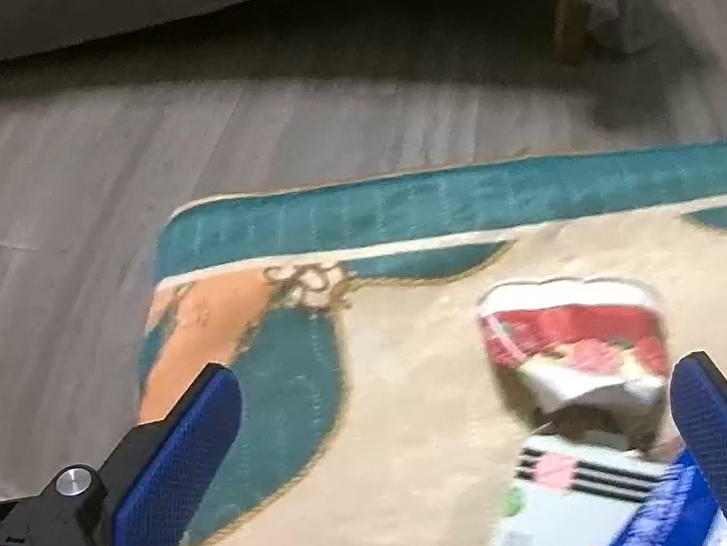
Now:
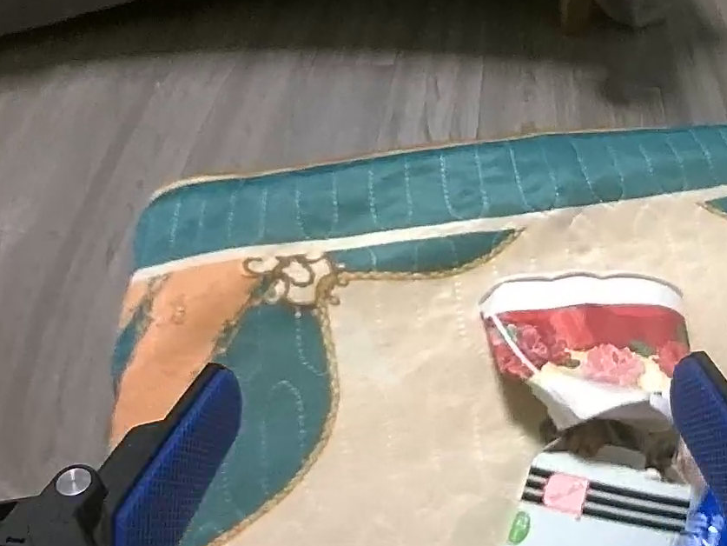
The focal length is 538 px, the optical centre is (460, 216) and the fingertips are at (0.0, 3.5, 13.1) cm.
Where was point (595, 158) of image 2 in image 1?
[581, 177]
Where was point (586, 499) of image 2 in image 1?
[573, 476]
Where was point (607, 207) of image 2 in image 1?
[592, 220]
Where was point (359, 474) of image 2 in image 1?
[366, 458]
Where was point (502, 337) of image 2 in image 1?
[496, 333]
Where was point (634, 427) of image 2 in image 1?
[615, 413]
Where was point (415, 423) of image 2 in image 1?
[417, 413]
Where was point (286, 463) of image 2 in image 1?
[301, 450]
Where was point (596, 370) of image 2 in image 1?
[580, 360]
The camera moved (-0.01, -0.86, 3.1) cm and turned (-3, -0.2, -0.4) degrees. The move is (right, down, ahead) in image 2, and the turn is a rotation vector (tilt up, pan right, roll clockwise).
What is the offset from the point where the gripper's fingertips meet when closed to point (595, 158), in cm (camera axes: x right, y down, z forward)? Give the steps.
In image 1: (581, 177)
Lens distortion: too large to triangulate
Depth by eye ~ 28.8 cm
Right of the camera ~ 7.4 cm
Down from the camera ~ -3.2 cm
From the fingertips = (right, down, depth) - fingertips = (7.4, -3.2, 28.8) - (0.0, 3.5, 13.1) = (7.4, -6.7, 15.7) cm
Would closing now pinch that exact spot? no
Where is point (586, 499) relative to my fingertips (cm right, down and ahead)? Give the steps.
In image 1: (573, 476)
Lens distortion: too large to triangulate
Depth by eye ~ 18.6 cm
Right of the camera ~ 5.0 cm
Down from the camera ~ 11.1 cm
From the fingertips = (right, down, depth) - fingertips = (5.0, 11.1, 18.6) - (0.0, 3.5, 13.1) = (5.0, 7.6, 5.5) cm
Would closing now pinch that exact spot? no
